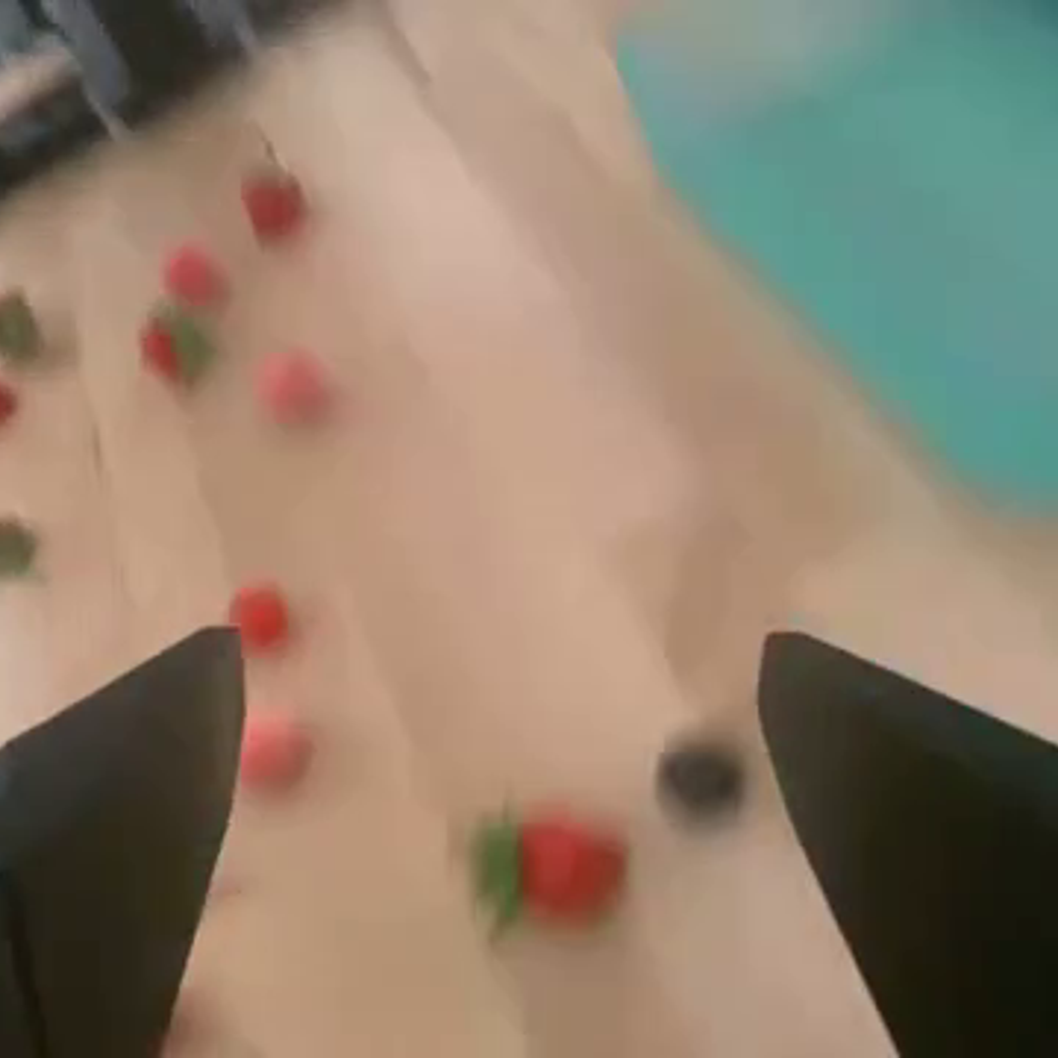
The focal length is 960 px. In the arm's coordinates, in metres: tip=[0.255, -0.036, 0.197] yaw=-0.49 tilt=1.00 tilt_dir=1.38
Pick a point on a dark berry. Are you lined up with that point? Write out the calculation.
Dark berry: at (695, 777)
Going straight down, the gripper lands at: (768, 962)
Gap right in the image ≈ -0.011 m
Gap up in the image ≈ 0.052 m
Image right, in the arm's axes = (cos(yaw), sin(yaw)) = (cos(-0.49), sin(-0.49)) = (0.882, -0.471)
Image up, in the arm's axes = (-sin(yaw), cos(yaw)) = (0.471, 0.882)
Move = gap right · image right + gap up · image up = -0.011 · (0.882, -0.471) + 0.052 · (0.471, 0.882) = (0.015, 0.051) m
Goal = tip + move = (0.255, -0.036) + (0.015, 0.051) = (0.270, 0.015) m
Distance to move = √(0.015² + 0.051²) = 0.053 m
Lined up (within 0.02 m)? 0.053 ≥ 0.02, so no
